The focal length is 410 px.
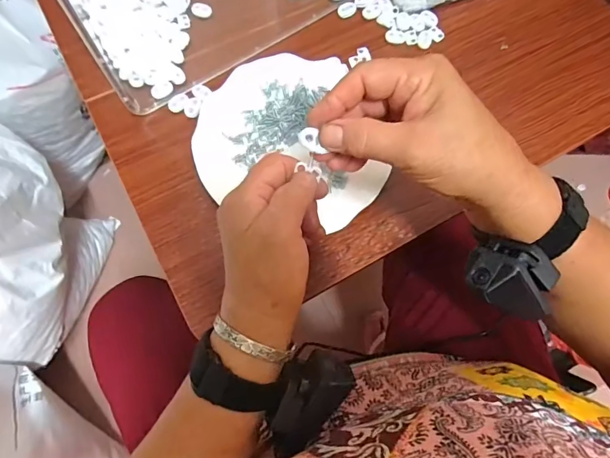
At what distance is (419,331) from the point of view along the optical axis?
1.606 feet

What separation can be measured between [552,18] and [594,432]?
0.456 meters

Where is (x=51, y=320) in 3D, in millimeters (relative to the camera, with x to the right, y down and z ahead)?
(-422, 153, 685)

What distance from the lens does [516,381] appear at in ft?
0.771

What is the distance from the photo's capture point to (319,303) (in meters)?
0.895

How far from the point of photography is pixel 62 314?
0.736m

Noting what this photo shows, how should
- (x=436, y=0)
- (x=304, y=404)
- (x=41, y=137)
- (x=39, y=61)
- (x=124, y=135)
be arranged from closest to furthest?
(x=304, y=404) → (x=124, y=135) → (x=436, y=0) → (x=39, y=61) → (x=41, y=137)

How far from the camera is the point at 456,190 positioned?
0.791ft

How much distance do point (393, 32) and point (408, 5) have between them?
3.6 centimetres

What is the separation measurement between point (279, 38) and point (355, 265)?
0.260 metres

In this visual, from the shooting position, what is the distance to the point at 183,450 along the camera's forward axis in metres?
0.243

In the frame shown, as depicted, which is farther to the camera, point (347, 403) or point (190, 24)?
point (190, 24)

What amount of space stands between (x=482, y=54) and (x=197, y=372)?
42.9 cm

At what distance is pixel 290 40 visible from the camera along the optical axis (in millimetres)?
445

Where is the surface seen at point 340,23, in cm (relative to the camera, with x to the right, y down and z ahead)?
(4.0, -22.9, 45.9)

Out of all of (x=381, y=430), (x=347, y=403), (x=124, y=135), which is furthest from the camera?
(x=124, y=135)

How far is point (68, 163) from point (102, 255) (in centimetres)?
19.9

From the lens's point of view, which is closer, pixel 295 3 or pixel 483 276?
pixel 483 276

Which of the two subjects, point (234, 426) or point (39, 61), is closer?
point (234, 426)

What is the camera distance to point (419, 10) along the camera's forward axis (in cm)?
46.1

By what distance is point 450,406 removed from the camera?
22.8 centimetres

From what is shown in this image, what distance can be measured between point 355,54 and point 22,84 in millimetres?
521

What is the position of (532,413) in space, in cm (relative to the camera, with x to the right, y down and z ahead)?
(11.3, 9.1, 20.4)
